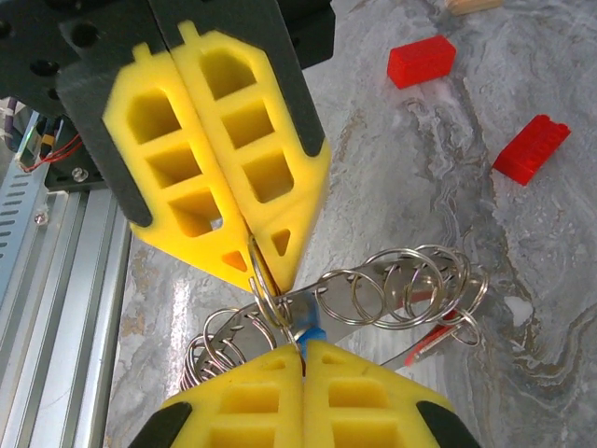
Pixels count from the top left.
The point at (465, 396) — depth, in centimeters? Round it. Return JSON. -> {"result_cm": 23}
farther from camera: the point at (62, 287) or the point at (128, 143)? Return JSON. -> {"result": "point at (62, 287)"}
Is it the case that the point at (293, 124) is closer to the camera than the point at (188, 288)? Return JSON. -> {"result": true}
